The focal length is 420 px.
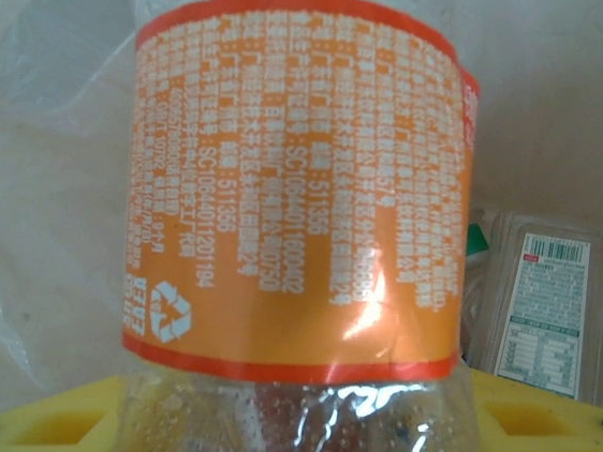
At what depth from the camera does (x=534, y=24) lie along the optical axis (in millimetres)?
139

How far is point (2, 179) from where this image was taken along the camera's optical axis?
129mm

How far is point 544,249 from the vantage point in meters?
0.196

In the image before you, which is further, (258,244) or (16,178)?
(16,178)

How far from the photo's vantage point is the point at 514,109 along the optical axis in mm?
186

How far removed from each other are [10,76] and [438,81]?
122 millimetres

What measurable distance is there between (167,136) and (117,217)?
0.125 metres

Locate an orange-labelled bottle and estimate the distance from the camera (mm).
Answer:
(295, 194), 54 mm

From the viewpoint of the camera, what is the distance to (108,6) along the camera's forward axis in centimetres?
12.4

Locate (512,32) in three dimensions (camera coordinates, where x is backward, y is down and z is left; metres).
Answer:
(-0.147, -0.067, -0.073)

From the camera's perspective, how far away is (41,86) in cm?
12.7

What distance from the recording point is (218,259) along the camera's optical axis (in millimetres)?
55

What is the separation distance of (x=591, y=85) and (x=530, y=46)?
0.085 feet

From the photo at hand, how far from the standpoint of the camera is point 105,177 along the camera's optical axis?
159 millimetres

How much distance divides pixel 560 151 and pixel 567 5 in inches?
3.20

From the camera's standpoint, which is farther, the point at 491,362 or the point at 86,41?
the point at 491,362

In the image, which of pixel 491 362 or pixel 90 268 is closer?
pixel 90 268

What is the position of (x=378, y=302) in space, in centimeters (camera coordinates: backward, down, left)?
(-5.6, 1.0, -1.0)
